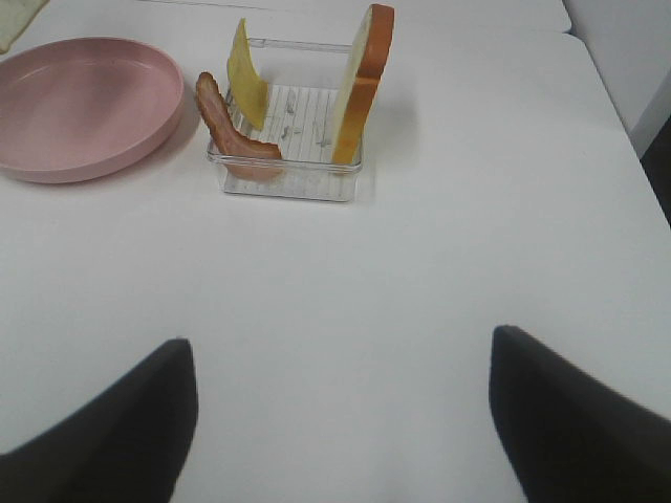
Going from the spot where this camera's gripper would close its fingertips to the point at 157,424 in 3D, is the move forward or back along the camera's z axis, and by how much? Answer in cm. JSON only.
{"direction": "back", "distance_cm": 2.4}

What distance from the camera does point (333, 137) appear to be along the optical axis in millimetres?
490

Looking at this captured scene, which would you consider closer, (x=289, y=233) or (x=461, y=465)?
(x=461, y=465)

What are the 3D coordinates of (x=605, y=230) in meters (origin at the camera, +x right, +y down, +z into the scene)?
(0.239, -0.002, 0.468)

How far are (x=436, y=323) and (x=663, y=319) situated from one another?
0.583 feet

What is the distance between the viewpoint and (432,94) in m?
0.585

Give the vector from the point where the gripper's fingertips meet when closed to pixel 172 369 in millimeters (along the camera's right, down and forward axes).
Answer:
(-32, -4, -17)

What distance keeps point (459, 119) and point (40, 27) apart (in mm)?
509

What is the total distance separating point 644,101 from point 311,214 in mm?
353

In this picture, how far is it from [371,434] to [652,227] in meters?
0.319

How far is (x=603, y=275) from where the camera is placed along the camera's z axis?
43.7 centimetres

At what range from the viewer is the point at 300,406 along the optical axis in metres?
0.356

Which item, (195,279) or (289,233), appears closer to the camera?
(195,279)

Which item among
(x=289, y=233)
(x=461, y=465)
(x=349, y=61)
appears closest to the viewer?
(x=461, y=465)

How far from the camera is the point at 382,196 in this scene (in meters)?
0.485

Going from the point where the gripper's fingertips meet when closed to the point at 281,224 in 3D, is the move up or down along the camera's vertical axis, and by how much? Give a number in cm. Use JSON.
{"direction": "up", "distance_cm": 3.8}

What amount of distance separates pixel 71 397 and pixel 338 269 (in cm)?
21.0

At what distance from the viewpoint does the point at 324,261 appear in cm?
43.5

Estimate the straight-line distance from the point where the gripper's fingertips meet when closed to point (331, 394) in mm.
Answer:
255

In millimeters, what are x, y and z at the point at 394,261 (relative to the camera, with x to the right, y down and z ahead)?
(50, 25, 438)

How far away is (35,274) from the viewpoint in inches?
16.37

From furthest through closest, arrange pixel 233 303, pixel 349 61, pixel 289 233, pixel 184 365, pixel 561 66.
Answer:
pixel 561 66, pixel 349 61, pixel 289 233, pixel 233 303, pixel 184 365

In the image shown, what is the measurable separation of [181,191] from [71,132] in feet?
0.448

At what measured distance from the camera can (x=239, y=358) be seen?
37.7 cm

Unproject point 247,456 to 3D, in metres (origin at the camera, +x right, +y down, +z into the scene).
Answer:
(-0.055, 0.142, 0.334)

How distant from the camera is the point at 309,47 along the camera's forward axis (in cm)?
55.7

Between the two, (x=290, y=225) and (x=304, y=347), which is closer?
(x=304, y=347)
